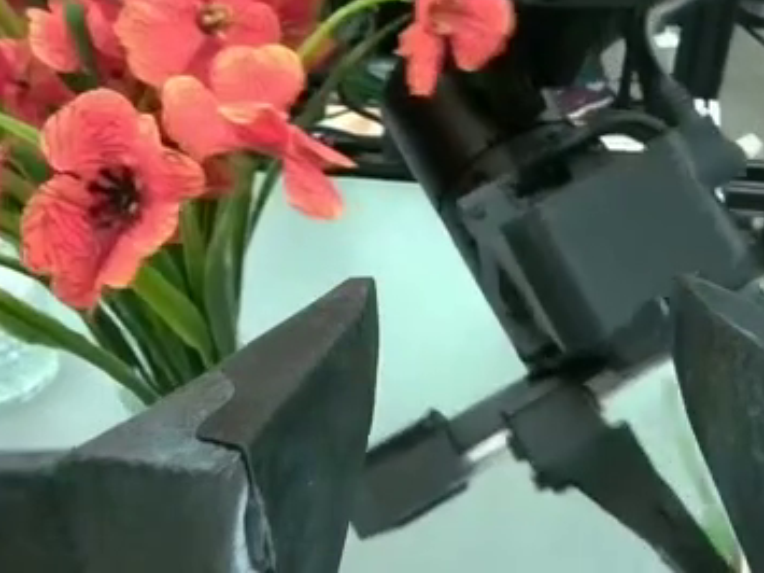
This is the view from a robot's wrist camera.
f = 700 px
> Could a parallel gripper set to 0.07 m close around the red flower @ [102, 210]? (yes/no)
Yes
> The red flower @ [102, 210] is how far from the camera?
About 125 mm
